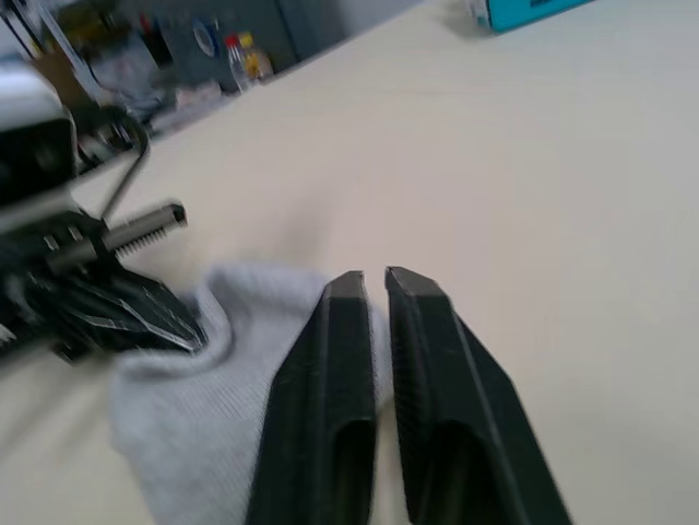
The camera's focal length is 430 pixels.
Let me check the distance from the point at 411,336 to the point at 60,210. In centimeters, please. Leave out the unit. 18.1
Let me check the distance from the point at 117,264 to the point at 16,435. In centimeters, please. Leave out the unit. 9.2
Let me check the distance from the point at 164,411 to the point at 229,325. In centimeters, please. Leave out the unit. 3.9
How far off is the point at 164,411 from whoever took this picture? In centimeters, please. Leave out the unit. 14.6
The point at 60,210 — depth? In centimeters, please. Leave out the unit. 18.5
Depth-wise, the point at 117,264 or the point at 411,336: which comes first? point at 411,336
depth from camera for the point at 126,399
In centimeters, please. Leave out the unit. 15.6
